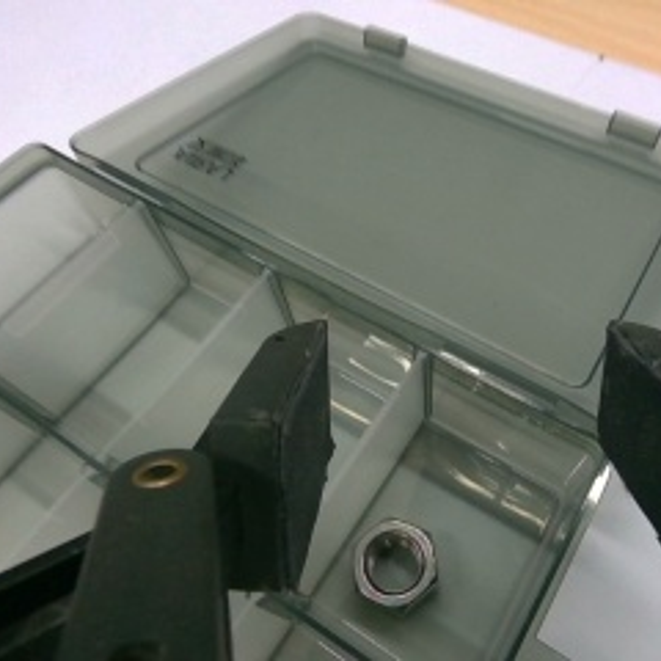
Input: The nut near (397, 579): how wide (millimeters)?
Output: 21 millimeters
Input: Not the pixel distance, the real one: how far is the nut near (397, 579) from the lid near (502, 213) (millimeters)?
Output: 130 millimeters
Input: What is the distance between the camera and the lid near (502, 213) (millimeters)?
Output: 218 millimeters
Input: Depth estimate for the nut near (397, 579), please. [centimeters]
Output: 15.5 centimeters
